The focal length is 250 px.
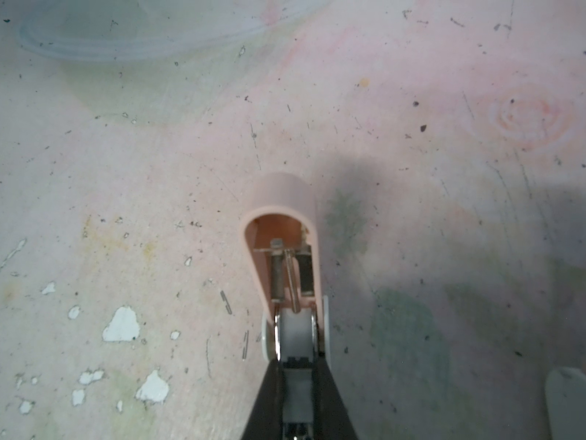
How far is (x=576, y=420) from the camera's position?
0.087 meters

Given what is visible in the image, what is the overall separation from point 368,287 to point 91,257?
0.158 metres

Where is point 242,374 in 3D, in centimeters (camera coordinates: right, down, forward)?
(-2.4, 7.0, 11.7)

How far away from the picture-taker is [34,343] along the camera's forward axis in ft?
0.446

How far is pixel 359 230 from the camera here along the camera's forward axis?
0.129m

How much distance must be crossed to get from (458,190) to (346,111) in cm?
7.3

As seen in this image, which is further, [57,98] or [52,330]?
[57,98]

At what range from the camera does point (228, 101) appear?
16.2 cm

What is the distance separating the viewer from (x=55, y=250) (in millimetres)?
150

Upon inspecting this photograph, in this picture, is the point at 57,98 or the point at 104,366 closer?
the point at 104,366

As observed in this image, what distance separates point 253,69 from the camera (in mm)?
167

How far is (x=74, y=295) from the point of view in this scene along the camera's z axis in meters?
0.140

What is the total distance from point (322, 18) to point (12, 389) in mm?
274

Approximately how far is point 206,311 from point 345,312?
71 mm

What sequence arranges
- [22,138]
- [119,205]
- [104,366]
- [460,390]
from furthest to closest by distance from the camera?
[22,138] > [119,205] > [104,366] > [460,390]

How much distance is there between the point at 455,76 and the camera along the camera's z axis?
14.6 centimetres

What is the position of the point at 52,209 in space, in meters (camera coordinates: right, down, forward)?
(-0.152, -0.006, 0.158)

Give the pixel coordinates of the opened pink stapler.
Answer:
(279, 198)
